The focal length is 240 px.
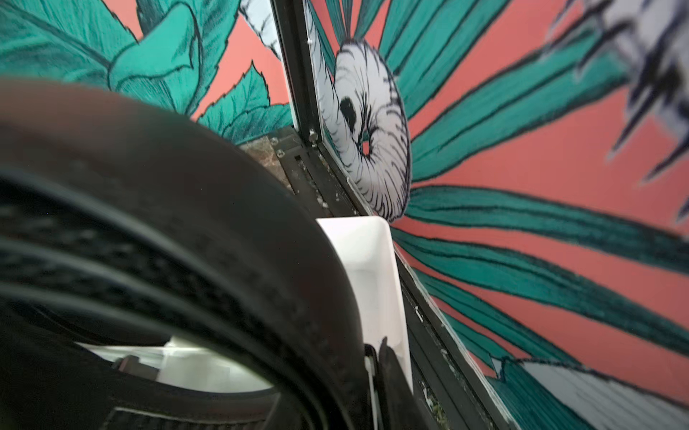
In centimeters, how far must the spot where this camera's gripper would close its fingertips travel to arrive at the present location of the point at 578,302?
12.0

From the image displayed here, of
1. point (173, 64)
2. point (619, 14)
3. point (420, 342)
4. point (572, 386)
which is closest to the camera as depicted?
point (619, 14)

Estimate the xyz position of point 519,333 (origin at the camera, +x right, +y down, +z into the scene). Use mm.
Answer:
(122, 73, 165)

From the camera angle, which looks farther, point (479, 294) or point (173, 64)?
point (173, 64)

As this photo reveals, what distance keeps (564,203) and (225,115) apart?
1.236 feet

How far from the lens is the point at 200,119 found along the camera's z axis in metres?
0.33

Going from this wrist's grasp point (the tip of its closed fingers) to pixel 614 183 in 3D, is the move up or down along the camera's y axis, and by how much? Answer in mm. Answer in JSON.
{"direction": "up", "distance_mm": 63}

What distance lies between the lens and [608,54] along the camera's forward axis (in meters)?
0.08

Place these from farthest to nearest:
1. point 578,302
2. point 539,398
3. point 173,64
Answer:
point 173,64 > point 539,398 > point 578,302

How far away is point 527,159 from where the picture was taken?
0.382 feet

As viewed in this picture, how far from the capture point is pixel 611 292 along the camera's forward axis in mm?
104

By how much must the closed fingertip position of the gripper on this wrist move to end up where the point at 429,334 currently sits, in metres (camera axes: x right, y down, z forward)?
(0.090, 0.059, 0.152)

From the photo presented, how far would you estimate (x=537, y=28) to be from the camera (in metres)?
0.09

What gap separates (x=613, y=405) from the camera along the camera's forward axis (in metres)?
0.12

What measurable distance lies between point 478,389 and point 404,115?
0.23m

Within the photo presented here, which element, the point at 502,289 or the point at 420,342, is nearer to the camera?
the point at 502,289

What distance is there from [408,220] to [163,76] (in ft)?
1.05

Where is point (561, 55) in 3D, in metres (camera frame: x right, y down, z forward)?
(0.082, -0.057, 0.089)

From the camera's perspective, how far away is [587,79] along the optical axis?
85mm

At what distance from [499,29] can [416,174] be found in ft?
0.36

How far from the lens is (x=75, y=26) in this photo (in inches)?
9.00

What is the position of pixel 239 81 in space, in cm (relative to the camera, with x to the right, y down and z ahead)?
(-13.5, -17.2, 32.0)

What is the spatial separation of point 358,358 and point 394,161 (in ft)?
0.62

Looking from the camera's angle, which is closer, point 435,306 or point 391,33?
point 391,33

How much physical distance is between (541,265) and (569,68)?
0.09 m

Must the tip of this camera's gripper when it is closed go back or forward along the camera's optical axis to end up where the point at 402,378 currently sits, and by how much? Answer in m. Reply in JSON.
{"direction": "back", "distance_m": 0.031}

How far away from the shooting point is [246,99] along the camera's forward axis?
33.9 cm
